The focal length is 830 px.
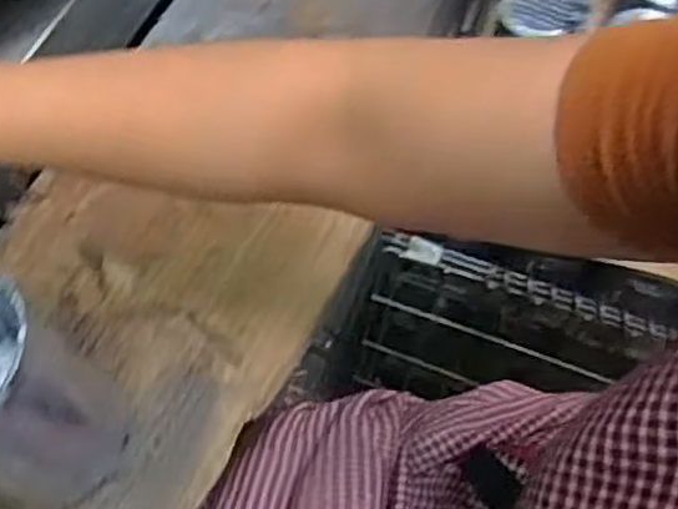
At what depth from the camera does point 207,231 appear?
0.530 m

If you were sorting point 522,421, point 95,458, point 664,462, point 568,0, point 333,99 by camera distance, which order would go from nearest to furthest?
1. point 664,462
2. point 333,99
3. point 95,458
4. point 522,421
5. point 568,0

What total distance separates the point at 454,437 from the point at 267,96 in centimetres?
31.4

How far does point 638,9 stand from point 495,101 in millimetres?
547

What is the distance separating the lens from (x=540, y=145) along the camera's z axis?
1.114ft

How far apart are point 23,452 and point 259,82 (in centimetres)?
21.6

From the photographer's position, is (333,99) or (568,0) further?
(568,0)

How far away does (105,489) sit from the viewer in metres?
0.452

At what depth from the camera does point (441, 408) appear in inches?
25.42

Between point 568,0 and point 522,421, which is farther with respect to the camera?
point 568,0

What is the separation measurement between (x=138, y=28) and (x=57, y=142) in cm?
33.1

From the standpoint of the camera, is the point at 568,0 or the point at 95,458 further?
the point at 568,0

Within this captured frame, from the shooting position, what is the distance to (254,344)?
19.43 inches

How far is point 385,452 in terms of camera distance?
584 mm

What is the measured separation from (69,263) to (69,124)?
6.42 inches

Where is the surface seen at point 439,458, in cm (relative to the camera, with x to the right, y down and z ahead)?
(7.0, 14.3, 58.1)

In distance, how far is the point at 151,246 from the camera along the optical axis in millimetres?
530

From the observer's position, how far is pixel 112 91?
380mm

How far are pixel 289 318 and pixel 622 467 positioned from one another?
0.749ft

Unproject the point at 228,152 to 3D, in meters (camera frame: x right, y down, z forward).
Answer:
(-0.052, -0.048, 0.388)

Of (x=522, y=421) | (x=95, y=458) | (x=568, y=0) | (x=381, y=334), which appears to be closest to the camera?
(x=95, y=458)

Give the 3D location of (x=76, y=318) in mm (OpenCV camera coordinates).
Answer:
(-162, 40, 504)

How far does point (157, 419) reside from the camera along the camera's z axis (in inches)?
18.76
